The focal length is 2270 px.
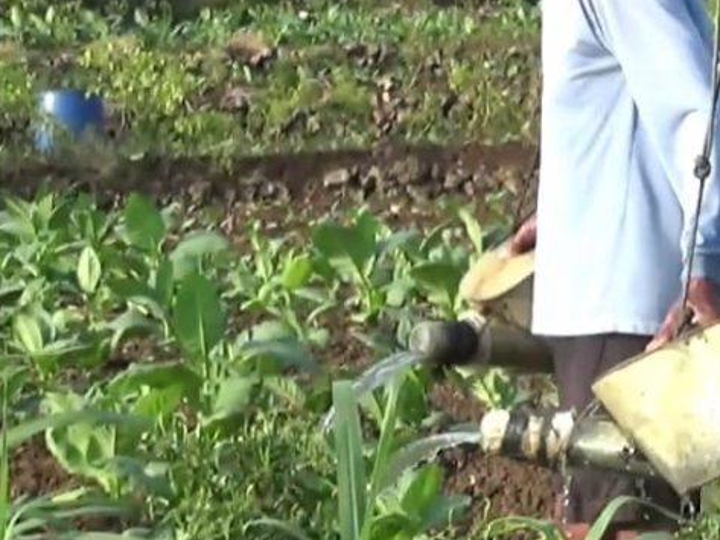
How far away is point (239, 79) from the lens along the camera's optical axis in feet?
49.9

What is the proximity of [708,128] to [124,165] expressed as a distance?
9.12m

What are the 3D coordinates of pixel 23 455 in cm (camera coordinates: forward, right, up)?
(513, -75, -41)

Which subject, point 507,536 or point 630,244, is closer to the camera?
point 630,244

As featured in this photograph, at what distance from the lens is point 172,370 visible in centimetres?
471

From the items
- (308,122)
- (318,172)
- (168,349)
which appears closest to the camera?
(168,349)

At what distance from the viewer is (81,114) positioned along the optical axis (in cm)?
1320

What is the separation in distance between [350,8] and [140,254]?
1489 cm

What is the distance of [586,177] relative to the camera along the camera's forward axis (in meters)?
3.24

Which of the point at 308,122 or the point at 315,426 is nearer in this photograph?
the point at 315,426

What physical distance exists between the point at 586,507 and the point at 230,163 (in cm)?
873

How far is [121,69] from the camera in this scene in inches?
579

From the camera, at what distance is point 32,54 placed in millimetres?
16710

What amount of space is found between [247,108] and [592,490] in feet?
36.7

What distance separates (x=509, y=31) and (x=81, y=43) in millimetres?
3374

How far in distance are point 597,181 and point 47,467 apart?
2158mm

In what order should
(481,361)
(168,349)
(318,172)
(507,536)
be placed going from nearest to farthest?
(481,361) → (507,536) → (168,349) → (318,172)

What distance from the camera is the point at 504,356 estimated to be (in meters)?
3.50

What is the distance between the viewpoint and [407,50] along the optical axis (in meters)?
16.2

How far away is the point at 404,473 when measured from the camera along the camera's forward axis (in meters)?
4.01

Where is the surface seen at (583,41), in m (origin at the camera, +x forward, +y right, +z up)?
(3.18, 0.32, 0.32)

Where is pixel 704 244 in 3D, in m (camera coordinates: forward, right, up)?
(3.01, 0.46, 0.03)

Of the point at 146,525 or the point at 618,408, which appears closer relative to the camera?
the point at 618,408
